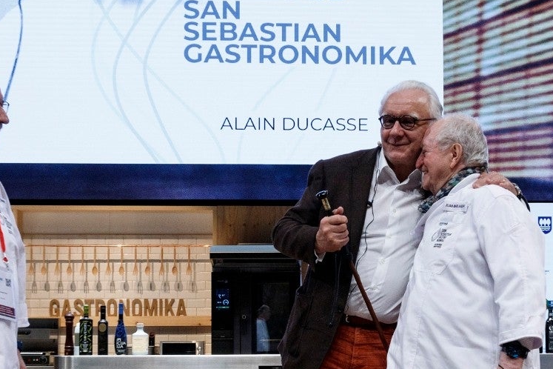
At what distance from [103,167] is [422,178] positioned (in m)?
3.71

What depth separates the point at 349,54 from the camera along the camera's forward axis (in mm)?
6419

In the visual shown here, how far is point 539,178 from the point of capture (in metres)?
6.55

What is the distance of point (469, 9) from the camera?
6580 millimetres

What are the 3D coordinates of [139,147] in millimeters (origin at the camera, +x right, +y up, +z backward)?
(-874, 234, -6280)

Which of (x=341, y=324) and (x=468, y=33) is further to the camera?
(x=468, y=33)

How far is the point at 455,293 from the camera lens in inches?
97.6

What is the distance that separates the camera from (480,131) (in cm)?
268

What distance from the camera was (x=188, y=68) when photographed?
20.8 ft

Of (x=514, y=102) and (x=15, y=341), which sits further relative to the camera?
(x=514, y=102)

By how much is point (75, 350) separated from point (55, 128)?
1.42 meters

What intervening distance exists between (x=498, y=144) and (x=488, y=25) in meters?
0.80

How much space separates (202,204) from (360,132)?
132 cm

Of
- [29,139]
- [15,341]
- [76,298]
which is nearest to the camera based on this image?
[15,341]

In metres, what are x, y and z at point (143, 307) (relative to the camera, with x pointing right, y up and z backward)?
(-1.06, -0.98, -7.92)

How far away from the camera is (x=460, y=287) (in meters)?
2.48

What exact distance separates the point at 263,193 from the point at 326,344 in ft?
11.6

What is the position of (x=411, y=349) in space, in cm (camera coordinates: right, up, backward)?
(34, -42, -252)

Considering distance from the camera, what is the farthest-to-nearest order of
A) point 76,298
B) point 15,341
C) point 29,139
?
point 76,298 > point 29,139 > point 15,341

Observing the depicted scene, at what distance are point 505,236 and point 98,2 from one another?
4.44m

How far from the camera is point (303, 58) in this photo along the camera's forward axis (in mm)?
6386

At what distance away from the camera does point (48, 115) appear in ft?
20.4

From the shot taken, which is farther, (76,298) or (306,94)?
(76,298)
